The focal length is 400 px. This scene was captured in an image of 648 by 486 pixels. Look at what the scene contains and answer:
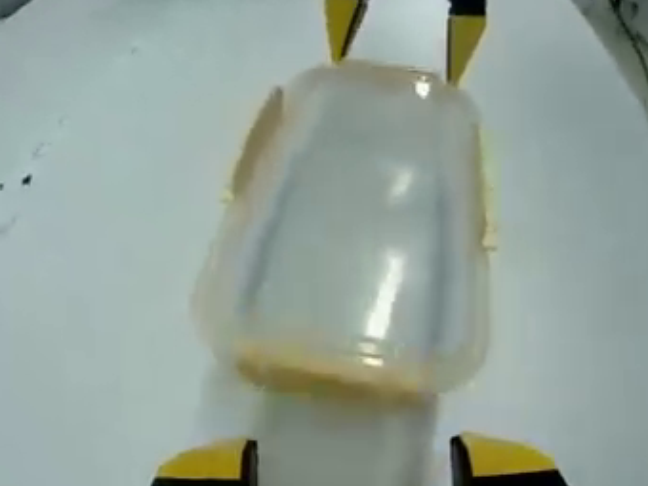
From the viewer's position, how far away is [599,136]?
315 millimetres

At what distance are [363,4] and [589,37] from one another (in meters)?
0.498

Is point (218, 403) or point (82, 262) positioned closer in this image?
point (218, 403)

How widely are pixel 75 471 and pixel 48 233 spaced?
0.565 ft

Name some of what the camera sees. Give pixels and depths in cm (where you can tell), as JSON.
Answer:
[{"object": "clear box", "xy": [353, 233]}, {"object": "white tabletop", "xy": [16, 349], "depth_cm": 20.0}]

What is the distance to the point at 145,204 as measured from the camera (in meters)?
0.264

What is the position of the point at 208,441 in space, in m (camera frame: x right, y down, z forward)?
(-0.058, 0.097, 0.177)

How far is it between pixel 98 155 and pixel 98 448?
23.1 cm

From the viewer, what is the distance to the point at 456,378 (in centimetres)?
18.9

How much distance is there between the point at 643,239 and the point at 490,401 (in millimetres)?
195

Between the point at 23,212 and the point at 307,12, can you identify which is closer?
the point at 23,212

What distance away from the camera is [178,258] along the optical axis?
0.239m

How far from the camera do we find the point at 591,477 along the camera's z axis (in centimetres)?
15.5

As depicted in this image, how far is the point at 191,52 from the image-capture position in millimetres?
389

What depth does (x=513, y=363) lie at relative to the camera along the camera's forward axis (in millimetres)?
198

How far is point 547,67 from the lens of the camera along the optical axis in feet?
1.258

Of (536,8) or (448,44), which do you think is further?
(536,8)

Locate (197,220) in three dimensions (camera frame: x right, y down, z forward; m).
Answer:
(-0.083, -0.015, 0.255)
